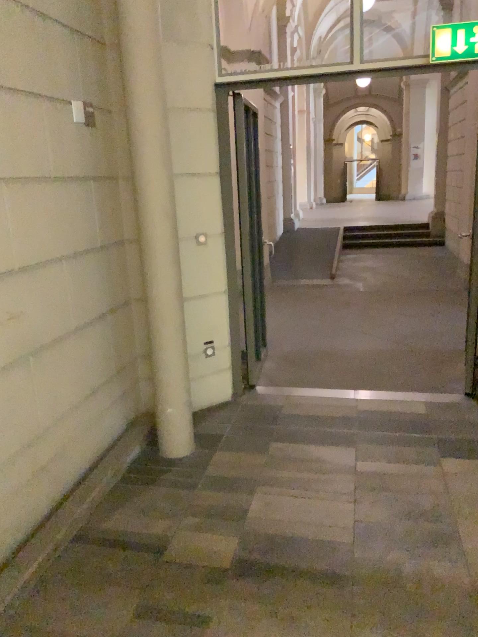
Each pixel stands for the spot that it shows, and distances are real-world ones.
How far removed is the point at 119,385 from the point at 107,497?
0.89 m

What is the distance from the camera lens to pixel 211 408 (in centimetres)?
378

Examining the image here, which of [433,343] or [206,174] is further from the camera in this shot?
[433,343]

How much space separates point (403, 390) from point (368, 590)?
2011 mm

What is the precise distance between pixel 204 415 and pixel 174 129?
189 centimetres

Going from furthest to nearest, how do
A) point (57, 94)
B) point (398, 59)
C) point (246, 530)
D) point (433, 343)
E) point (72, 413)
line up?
point (433, 343), point (398, 59), point (72, 413), point (57, 94), point (246, 530)

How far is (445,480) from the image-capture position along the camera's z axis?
274 cm

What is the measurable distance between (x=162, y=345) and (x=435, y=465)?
163cm

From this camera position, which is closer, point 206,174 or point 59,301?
point 59,301

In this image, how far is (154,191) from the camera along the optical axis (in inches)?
110

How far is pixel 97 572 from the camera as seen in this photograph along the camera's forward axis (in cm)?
221

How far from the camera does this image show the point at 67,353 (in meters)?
2.80

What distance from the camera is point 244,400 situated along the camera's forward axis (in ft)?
12.8

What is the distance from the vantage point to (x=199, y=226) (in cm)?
349

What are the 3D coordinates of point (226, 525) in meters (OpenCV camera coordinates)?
(-0.05, 1.00, 2.48)

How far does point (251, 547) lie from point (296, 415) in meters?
1.34

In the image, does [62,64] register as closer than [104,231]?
Yes

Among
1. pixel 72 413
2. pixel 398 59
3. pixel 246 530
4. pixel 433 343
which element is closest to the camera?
pixel 246 530

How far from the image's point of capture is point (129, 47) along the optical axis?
2.62 metres

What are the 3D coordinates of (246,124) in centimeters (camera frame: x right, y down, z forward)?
(6, -138, 391)

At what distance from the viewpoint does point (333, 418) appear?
3.51 metres

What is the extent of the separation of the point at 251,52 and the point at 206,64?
0.31 meters

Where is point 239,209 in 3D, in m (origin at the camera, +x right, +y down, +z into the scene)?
(0.01, -0.73, 3.81)
